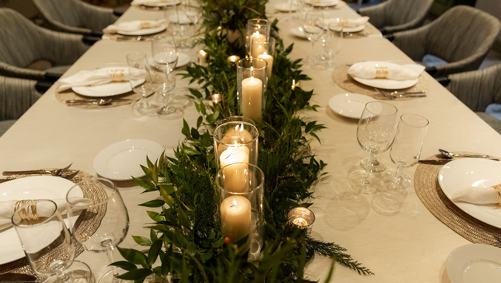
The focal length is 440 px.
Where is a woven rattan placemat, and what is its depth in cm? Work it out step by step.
Pixel: (368, 90)
Edges: (332, 78), (426, 91)
Size in pixels = √((426 − 332)² + (91 − 78)²) = 95 px
True size ≈ 32.6 cm
Distance from the camera = focal length × true size / size in pixels = 440 × 32.6 / 95 = 151.0 cm
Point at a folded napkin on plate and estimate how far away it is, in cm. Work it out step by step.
Pixel: (97, 77)
Edges: (58, 81), (143, 70)
Size in pixels = √((143 − 58)² + (81 − 70)²) = 86 px
True size ≈ 28.7 cm
Distance from the camera = focal length × true size / size in pixels = 440 × 28.7 / 86 = 146.8 cm
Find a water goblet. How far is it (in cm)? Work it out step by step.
Pixel: (374, 140)
Edges: (362, 192), (382, 102)
Size in pixels = √((382 − 362)² + (192 − 102)²) = 92 px
True size ≈ 20.6 cm
Distance from the camera = focal length × true size / size in pixels = 440 × 20.6 / 92 = 98.5 cm
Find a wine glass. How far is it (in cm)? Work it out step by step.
Pixel: (107, 223)
Edges: (92, 178), (111, 281)
Size in pixels = √((111 − 92)² + (281 − 178)²) = 105 px
True size ≈ 17.9 cm
Distance from the camera = focal length × true size / size in pixels = 440 × 17.9 / 105 = 75.0 cm
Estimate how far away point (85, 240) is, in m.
0.730
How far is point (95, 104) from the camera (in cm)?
137.7
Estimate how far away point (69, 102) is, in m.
1.380
